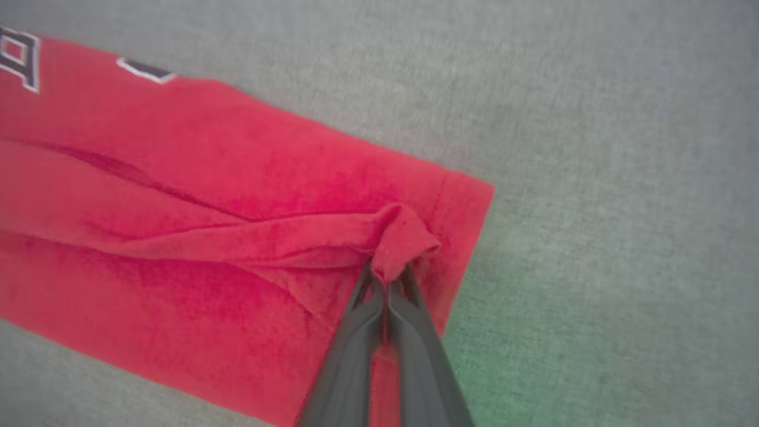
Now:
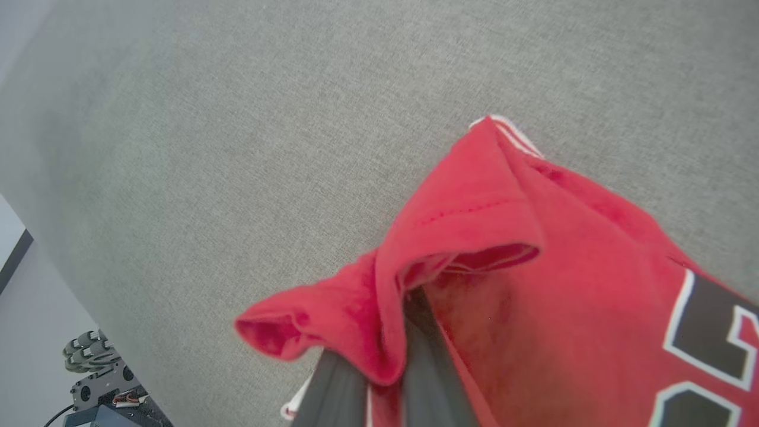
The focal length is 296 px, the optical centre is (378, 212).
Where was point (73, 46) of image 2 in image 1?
out of view
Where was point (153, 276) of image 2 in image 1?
out of view
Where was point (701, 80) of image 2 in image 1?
out of view
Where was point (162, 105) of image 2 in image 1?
out of view
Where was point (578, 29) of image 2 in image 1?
out of view
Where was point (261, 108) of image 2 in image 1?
out of view
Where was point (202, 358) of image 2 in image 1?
out of view
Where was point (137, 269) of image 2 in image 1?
out of view
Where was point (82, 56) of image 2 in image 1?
out of view
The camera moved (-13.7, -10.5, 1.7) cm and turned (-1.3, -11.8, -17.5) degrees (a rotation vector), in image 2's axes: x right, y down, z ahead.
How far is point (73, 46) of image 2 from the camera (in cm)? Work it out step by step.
Same point in image 1: out of view, so can't triangulate
Depth by eye ~ 29.6 cm
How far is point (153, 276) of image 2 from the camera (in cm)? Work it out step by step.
Same point in image 1: out of view, so can't triangulate
Depth by eye ~ 20.6 cm
